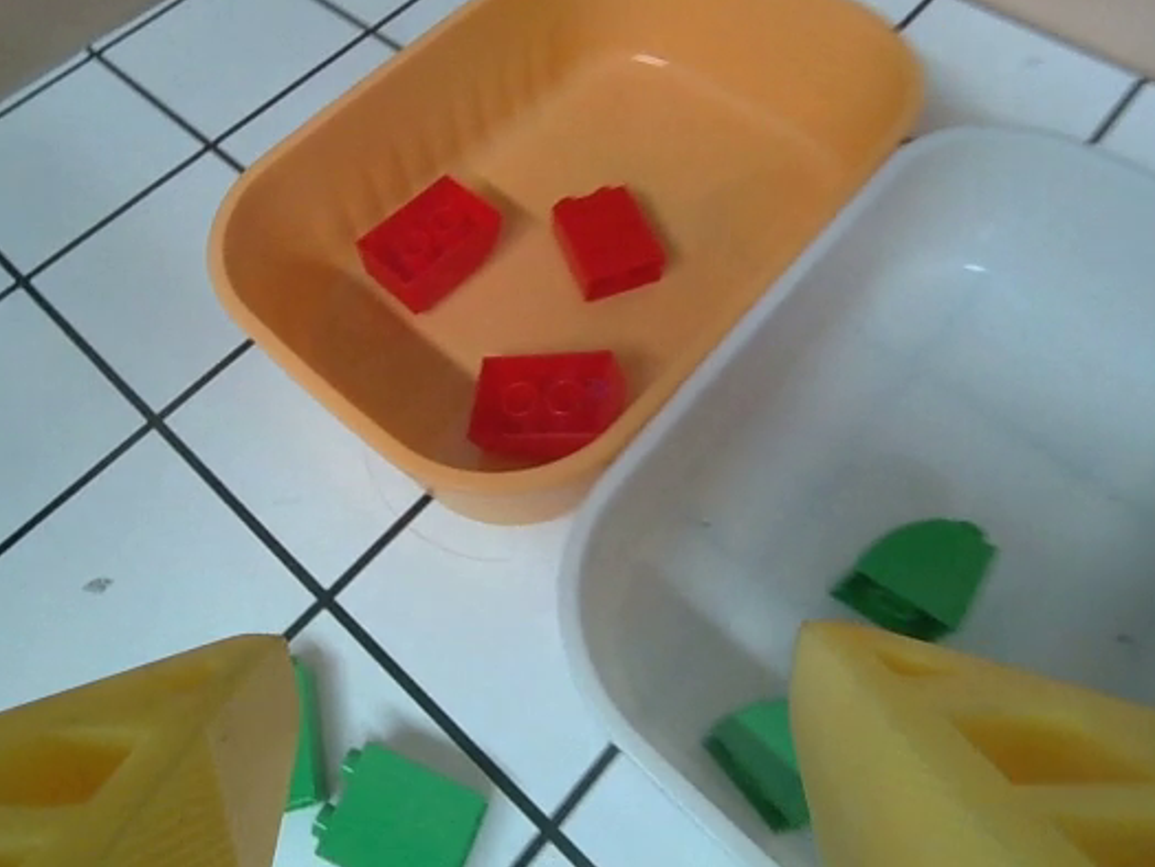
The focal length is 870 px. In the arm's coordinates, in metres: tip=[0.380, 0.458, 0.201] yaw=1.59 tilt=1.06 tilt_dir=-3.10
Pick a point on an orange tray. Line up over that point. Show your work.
Orange tray: pixel (696, 115)
Going straight down, the gripper lands at: (565, 838)
Error right in the picture ≈ 0.068 m
Error up in the picture ≈ 0.276 m
Picture right, in the arm's axes = (cos(yaw), sin(yaw)) = (cos(1.59), sin(1.59)) = (-0.019, 1.000)
Picture up, in the arm's axes = (-sin(yaw), cos(yaw)) = (-1.000, -0.019)
Move = error right · picture right + error up · picture up = 0.068 · (-0.019, 1.000) + 0.276 · (-1.000, -0.019) = (-0.277, 0.063) m
Target = tip + move = (0.380, 0.458) + (-0.277, 0.063) = (0.103, 0.521) m
Length of the move = √((-0.277)² + 0.063²) = 0.284 m
Lined up to begin with (within 0.02 m)? 0.284 ≥ 0.02, so no
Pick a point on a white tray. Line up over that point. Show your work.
White tray: pixel (1048, 346)
Going straight down, the gripper lands at: (565, 838)
Error right in the picture ≈ 0.181 m
Error up in the picture ≈ 0.153 m
Picture right, in the arm's axes = (cos(yaw), sin(yaw)) = (cos(1.59), sin(1.59)) = (-0.019, 1.000)
Picture up, in the arm's axes = (-sin(yaw), cos(yaw)) = (-1.000, -0.019)
Move = error right · picture right + error up · picture up = 0.181 · (-0.019, 1.000) + 0.153 · (-1.000, -0.019) = (-0.156, 0.178) m
Target = tip + move = (0.380, 0.458) + (-0.156, 0.178) = (0.224, 0.636) m
Length of the move = √((-0.156)² + 0.178²) = 0.237 m
Lined up to begin with (within 0.02 m)? 0.237 ≥ 0.02, so no
